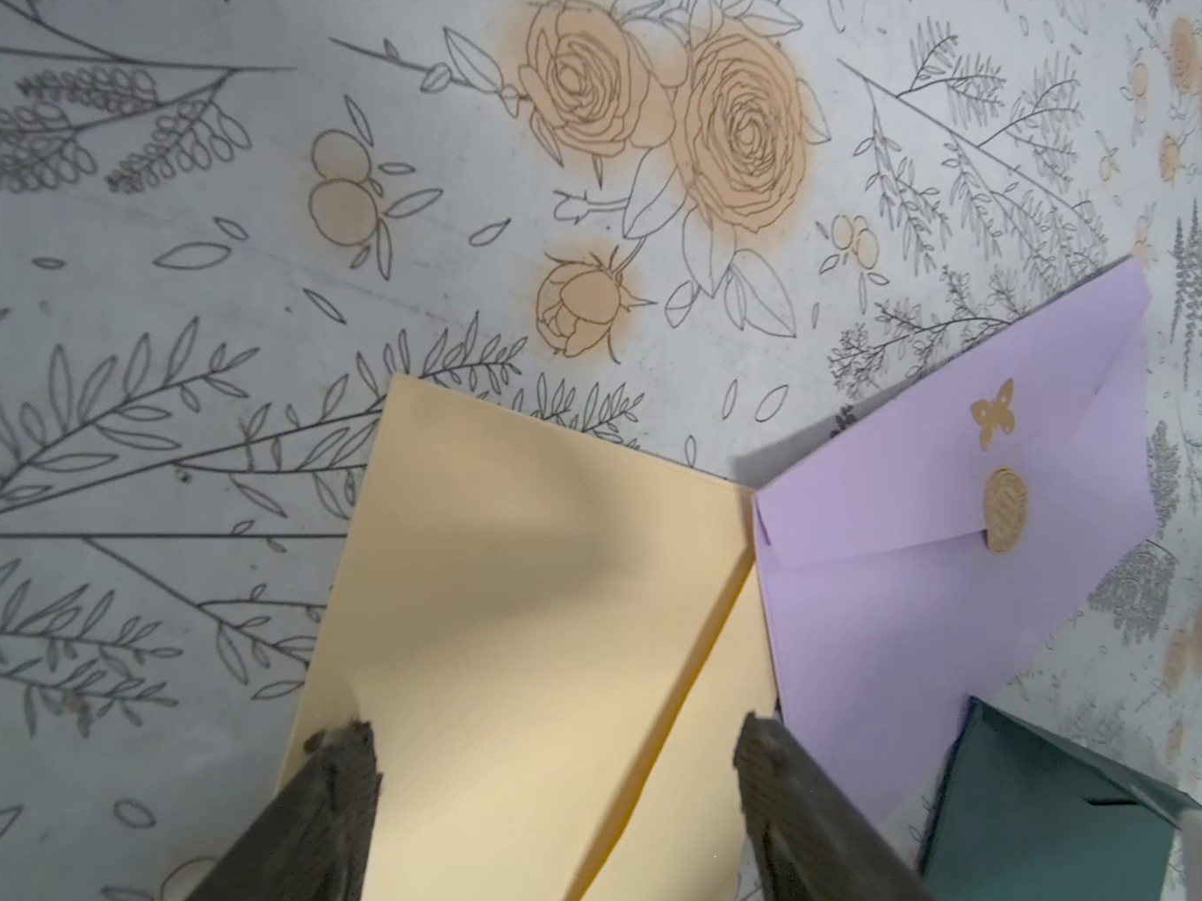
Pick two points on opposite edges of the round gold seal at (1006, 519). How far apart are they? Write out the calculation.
True size ~ 2.7 cm
Opposite edges: (1006, 468), (1006, 553)
Apparent size = 553 - 468 = 85 px
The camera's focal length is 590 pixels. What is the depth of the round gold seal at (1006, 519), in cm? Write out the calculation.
Depth = focal length * true size / apparent size = 590 * 2.7 / 85 = 18.7 cm
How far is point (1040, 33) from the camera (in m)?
0.187
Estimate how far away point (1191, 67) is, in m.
0.244
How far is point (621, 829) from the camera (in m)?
0.126
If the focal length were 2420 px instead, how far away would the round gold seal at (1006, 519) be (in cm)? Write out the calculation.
Depth = focal length * true size / apparent size = 2420 * 2.7 / 85 = 76.9 cm
